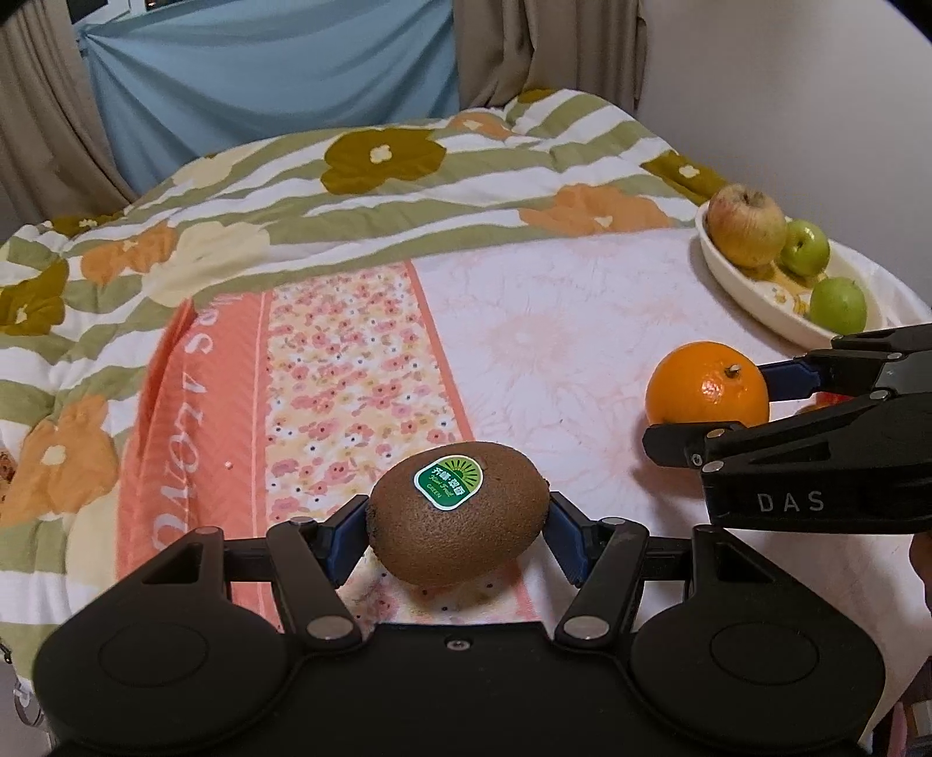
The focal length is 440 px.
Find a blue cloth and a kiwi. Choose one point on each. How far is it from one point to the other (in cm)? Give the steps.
Blue cloth: at (272, 75), depth ≈ 94.9 cm
Kiwi: at (458, 518), depth ≈ 12.3 cm
Offset across the image ≈ 118.1 cm
Depth offset = 94.9 - 12.3 = 82.6 cm
Total distance = sqrt(offset across the image^2 + depth offset^2) = sqrt(118.1^2 + 82.6^2) = 144.1 cm
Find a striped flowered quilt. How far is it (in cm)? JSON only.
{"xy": [361, 174], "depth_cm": 76.8}
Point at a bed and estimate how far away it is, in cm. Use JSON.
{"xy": [583, 325], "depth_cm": 26.5}
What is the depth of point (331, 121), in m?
1.133
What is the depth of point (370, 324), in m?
0.270
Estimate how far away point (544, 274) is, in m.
0.298
